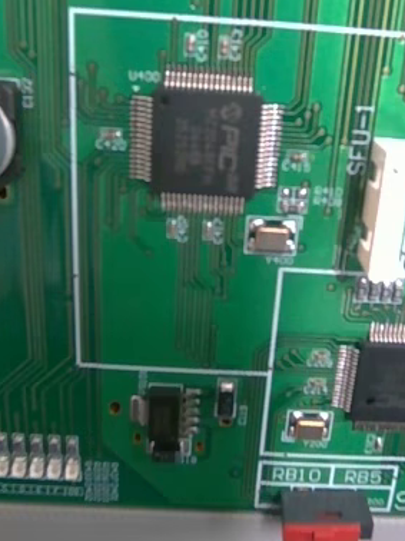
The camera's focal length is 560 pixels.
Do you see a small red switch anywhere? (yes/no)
yes
